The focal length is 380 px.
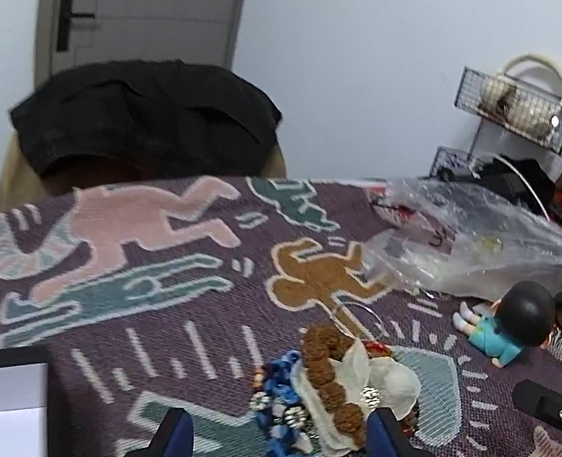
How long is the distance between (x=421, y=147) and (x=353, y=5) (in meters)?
0.536

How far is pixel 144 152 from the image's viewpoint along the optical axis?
1.999ft

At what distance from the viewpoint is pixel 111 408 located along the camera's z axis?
0.213 metres

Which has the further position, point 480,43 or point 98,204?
point 480,43

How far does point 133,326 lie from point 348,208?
36.1cm

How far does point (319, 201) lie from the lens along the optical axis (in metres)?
0.547

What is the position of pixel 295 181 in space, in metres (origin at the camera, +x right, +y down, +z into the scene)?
(0.021, -0.069, 0.554)

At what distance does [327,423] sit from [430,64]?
0.978 metres

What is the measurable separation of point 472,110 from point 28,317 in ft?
2.717

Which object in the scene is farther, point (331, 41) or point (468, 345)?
point (331, 41)

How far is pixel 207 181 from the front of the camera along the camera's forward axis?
481 mm

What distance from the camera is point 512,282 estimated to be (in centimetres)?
34.7

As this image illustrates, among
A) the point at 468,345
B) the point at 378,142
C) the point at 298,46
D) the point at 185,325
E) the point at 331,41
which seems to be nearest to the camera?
the point at 185,325

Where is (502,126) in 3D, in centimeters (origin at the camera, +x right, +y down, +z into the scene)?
(44.0, -23.2, 66.6)

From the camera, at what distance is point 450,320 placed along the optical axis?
37.3 centimetres

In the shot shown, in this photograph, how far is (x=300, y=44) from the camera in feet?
4.301

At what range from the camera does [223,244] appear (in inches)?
16.52
